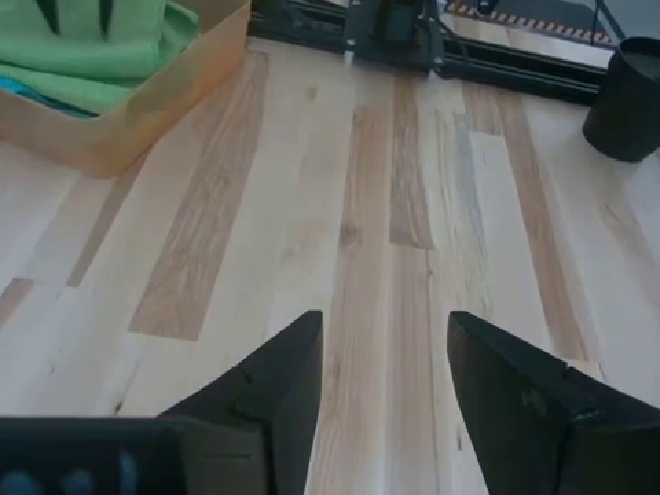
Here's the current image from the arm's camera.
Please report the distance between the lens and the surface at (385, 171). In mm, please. 435
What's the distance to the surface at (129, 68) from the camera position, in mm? 370
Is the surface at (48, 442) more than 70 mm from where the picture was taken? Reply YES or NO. NO.
